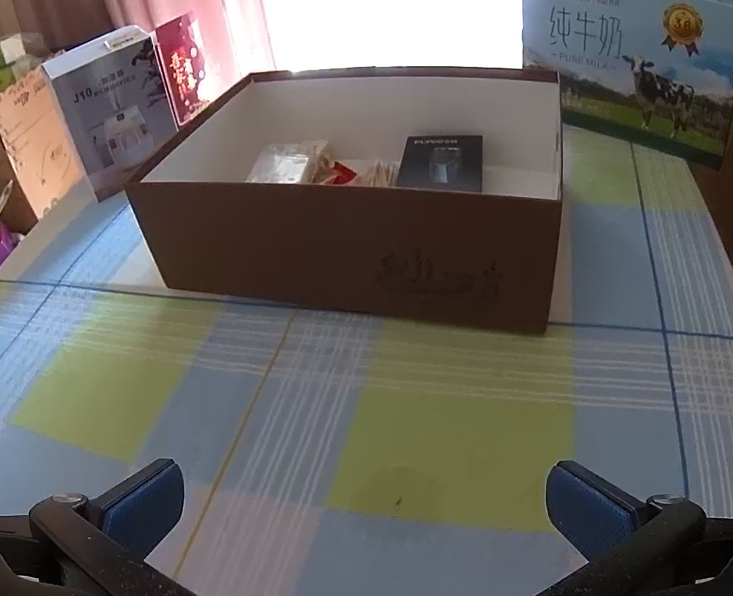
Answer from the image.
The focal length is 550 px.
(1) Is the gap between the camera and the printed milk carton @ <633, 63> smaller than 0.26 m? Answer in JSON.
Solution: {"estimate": false}
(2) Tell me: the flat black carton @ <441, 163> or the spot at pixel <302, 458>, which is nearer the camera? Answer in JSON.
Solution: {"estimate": "spot at pixel <302, 458>"}
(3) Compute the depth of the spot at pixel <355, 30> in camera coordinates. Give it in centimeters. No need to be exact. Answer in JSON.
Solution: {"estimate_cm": 169}
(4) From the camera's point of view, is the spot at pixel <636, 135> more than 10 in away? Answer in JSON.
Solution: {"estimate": true}
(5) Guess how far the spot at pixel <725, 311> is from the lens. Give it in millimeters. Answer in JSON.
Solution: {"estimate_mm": 394}
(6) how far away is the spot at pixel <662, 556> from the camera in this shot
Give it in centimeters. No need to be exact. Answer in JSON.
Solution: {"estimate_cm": 7}
